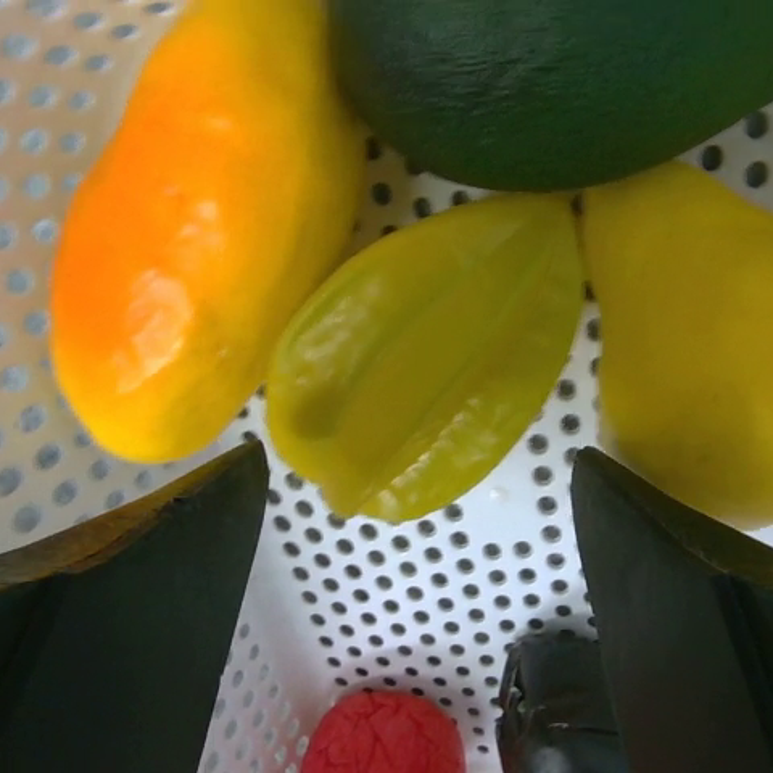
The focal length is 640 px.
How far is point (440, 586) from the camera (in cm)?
23.4
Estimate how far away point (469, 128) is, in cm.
11.9
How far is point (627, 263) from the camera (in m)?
0.134
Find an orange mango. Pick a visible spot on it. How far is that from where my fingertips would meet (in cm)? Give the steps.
Where the fingertips would meet: pixel (415, 461), depth ≈ 14.9 cm
Orange mango: pixel (211, 213), depth ≈ 13.0 cm
Ahead = object depth − fingertip depth = 13.0 − 14.9 = -1.9 cm
Right of the fingertips ≈ -4.1 cm
Down from the fingertips ≈ -5.3 cm
Total distance = √(ahead² + right² + down²) = √((-1.9)² + (-4.1)² + (-5.3)²) = 7.0 cm
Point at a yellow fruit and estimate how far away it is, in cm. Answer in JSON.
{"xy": [770, 363], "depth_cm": 11.2}
